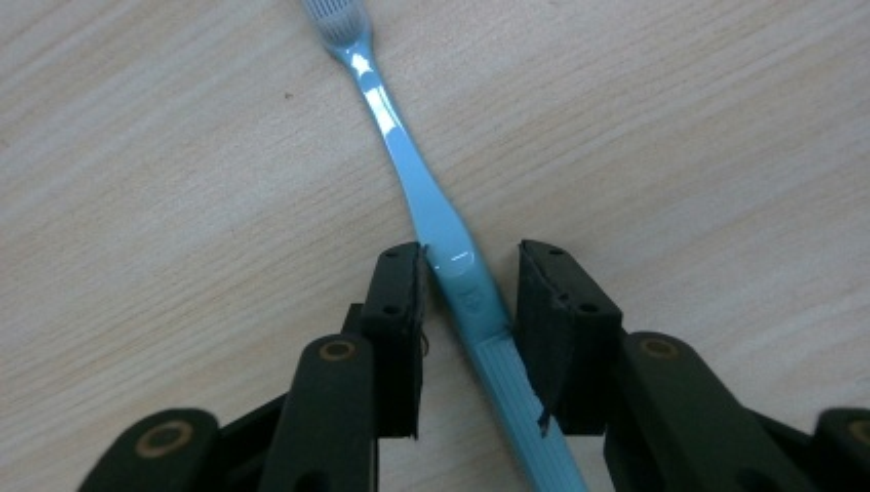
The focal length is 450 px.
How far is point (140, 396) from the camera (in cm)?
12.1
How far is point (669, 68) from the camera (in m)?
0.101
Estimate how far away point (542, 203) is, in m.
0.107
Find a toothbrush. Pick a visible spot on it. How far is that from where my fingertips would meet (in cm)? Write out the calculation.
Where the fingertips would meet: at (473, 275), depth ≈ 11.4 cm
Toothbrush: at (491, 361), depth ≈ 10.2 cm
Ahead = object depth - fingertip depth = 10.2 - 11.4 = -1.2 cm
Right of the fingertips ≈ 0.3 cm
Down from the fingertips ≈ 1.9 cm
Straight-line distance = √(ahead² + right² + down²) = √((-1.2)² + 0.3² + 1.9²) = 2.3 cm
